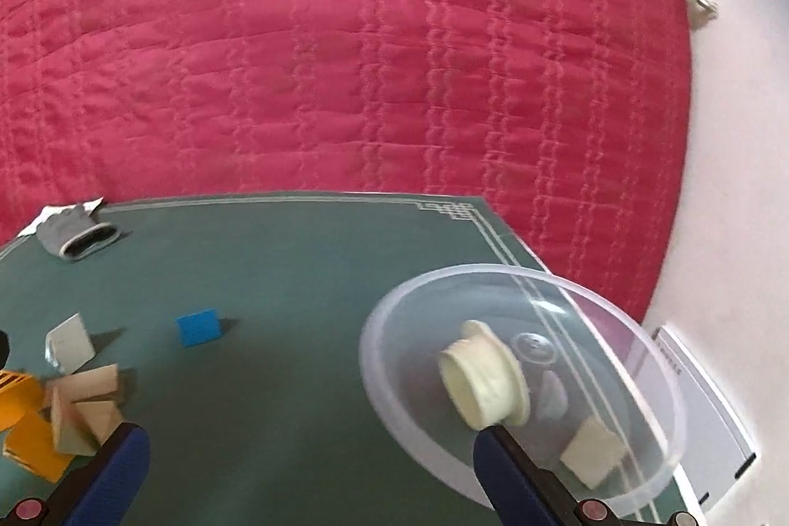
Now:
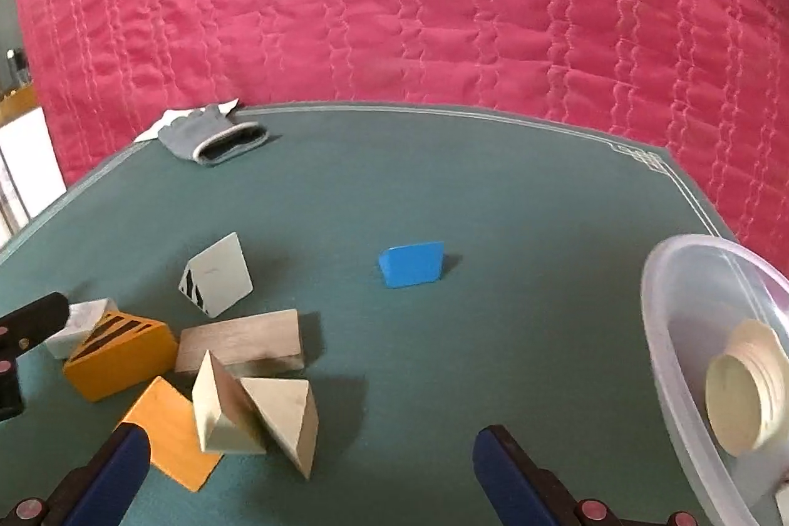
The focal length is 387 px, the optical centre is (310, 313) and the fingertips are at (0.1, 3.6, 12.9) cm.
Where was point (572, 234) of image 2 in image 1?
[345, 289]
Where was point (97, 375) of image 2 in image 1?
out of view
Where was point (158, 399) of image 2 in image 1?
[27, 425]
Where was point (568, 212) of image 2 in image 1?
[348, 272]
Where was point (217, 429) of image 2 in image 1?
[64, 439]
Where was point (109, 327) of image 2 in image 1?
out of view
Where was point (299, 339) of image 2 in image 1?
[117, 382]
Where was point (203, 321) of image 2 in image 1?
[60, 376]
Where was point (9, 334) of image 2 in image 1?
out of view
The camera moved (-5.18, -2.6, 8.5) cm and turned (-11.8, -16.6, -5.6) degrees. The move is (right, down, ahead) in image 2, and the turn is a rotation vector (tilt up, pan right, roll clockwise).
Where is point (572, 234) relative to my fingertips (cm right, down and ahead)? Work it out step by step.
Match in image 1: (345, 289)
Lens distortion: too large to triangulate
Depth by eye ~ 21.8 cm
Right of the camera ~ 18.0 cm
Down from the camera ~ -5.4 cm
From the fingertips = (right, down, depth) - fingertips = (18.0, -5.4, 21.8) - (0.1, 3.6, 12.9) = (17.9, -9.0, 8.9) cm
Between the fingers? no
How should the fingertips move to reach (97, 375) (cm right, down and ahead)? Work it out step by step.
Match in image 1: out of view, so can't triangulate
Depth by eye ~ 16.7 cm
Right of the camera ~ -10.4 cm
Down from the camera ~ 3.0 cm
From the fingertips = (right, down, depth) - fingertips = (-10.4, 3.0, 16.7) - (0.1, 3.6, 12.9) = (-10.5, -0.6, 3.8) cm
Between the fingers? no
